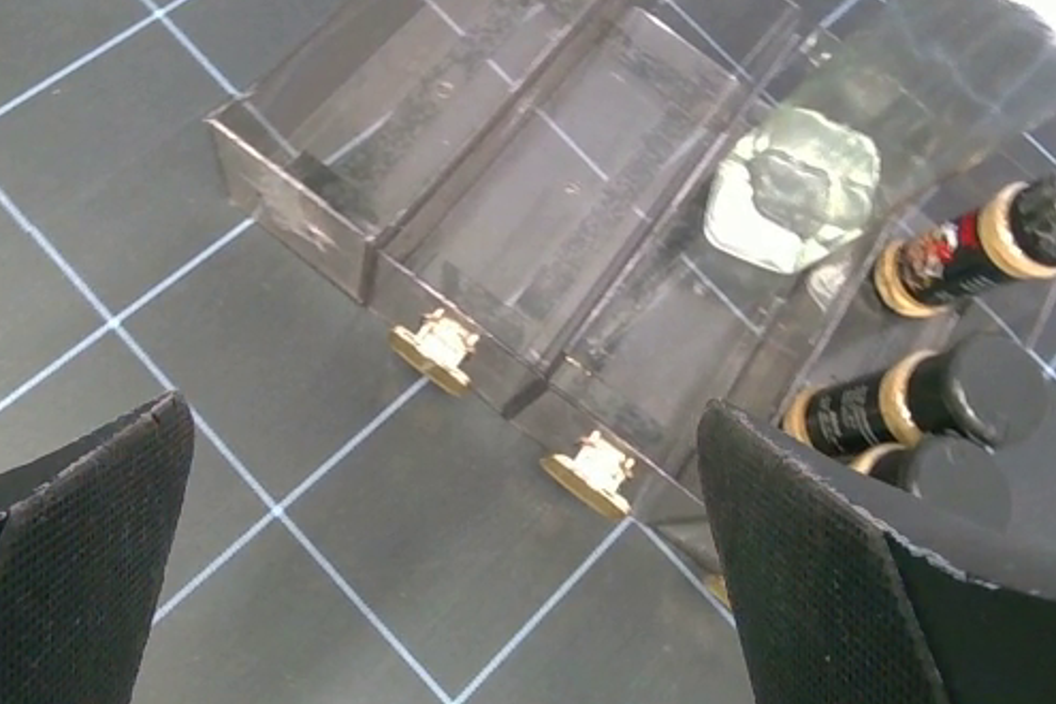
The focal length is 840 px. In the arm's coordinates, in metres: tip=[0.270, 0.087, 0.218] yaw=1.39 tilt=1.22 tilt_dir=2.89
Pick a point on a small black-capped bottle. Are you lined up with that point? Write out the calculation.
Small black-capped bottle: at (950, 472)
Spot straight below the gripper: (357, 527)
Error right in the image ≈ 0.186 m
Error up in the image ≈ 0.011 m
Image right, in the arm's axes = (cos(yaw), sin(yaw)) = (cos(1.39), sin(1.39)) = (0.180, 0.984)
Image up, in the arm's axes = (-sin(yaw), cos(yaw)) = (-0.984, 0.180)
Move = error right * image right + error up * image up = 0.186 * (0.180, 0.984) + 0.011 * (-0.984, 0.180) = (0.023, 0.185) m
Goal = tip + move = (0.270, 0.087) + (0.023, 0.185) = (0.293, 0.272) m
Length of the move = sqrt(0.023^2 + 0.185^2) = 0.186 m
Lined up (within 0.02 m)? 0.186 >= 0.02, so no
